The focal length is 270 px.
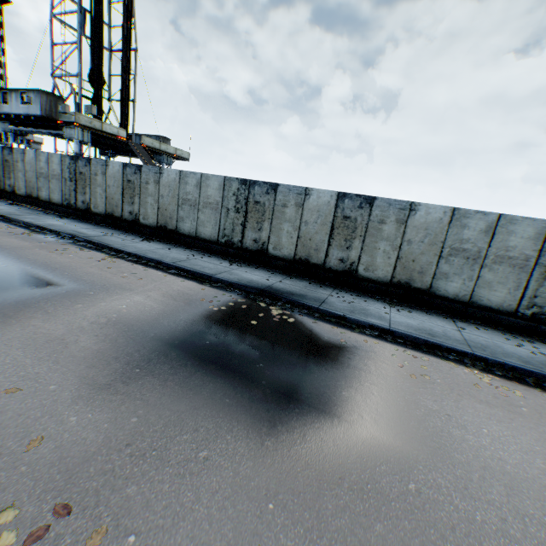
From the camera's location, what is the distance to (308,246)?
35.0ft

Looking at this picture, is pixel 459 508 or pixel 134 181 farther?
pixel 134 181

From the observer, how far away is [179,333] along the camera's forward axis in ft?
18.1

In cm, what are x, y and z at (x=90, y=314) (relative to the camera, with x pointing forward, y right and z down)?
(566, -380, 86)

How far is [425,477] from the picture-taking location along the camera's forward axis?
322 cm

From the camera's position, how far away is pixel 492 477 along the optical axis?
133 inches

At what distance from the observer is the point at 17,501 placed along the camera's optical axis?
2.34m

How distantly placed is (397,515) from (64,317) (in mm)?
6157

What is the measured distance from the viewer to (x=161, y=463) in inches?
113

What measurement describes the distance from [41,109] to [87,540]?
2890cm

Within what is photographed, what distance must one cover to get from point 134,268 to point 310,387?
7.32m

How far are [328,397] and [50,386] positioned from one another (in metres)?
3.93

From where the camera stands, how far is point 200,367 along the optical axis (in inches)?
179

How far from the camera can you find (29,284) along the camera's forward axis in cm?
659

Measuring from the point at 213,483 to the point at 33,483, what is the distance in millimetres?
1620

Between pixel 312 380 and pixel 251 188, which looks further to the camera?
pixel 251 188

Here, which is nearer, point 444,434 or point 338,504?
point 338,504

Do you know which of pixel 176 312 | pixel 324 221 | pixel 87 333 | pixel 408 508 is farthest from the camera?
pixel 324 221

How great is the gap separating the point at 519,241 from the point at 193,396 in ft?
32.2

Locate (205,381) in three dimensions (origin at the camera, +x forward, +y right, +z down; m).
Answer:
(4.22, -1.05, 1.68)

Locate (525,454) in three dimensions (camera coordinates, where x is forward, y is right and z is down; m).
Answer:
(3.84, 3.56, 2.55)

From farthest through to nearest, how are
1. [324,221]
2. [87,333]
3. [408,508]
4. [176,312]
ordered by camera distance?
[324,221], [176,312], [87,333], [408,508]

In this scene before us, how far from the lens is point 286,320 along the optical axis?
23.0 ft
